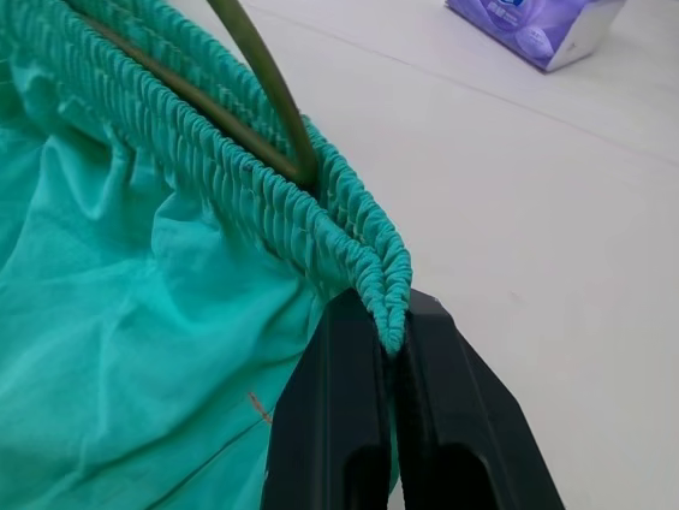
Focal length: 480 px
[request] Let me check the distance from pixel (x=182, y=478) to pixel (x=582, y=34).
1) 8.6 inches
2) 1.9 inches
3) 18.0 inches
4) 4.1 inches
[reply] 3
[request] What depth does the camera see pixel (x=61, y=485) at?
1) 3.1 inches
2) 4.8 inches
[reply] 2
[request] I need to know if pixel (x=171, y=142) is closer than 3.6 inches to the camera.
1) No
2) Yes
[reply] 1
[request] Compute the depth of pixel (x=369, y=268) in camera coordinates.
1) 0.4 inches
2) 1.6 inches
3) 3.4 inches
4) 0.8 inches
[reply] 3
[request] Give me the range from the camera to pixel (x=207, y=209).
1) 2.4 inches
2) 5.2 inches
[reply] 2
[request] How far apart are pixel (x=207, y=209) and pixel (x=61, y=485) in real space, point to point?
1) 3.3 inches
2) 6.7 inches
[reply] 1
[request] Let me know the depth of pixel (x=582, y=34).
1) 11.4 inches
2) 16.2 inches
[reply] 2
